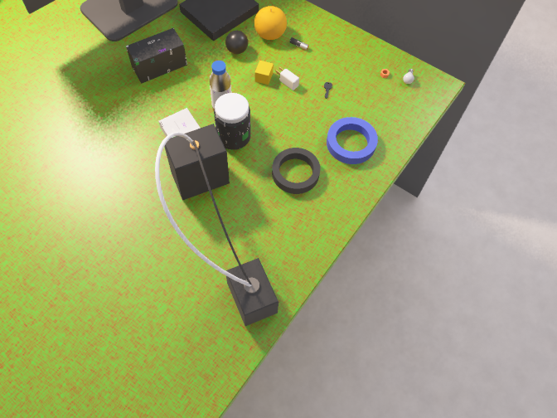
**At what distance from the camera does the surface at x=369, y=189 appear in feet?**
around 4.0 feet

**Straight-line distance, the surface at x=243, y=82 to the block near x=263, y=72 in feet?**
around 0.2 feet

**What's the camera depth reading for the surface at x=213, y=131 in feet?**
around 3.7 feet

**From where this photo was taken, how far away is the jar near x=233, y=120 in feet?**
around 3.8 feet

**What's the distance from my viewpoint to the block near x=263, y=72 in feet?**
around 4.4 feet

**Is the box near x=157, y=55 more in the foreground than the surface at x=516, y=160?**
yes

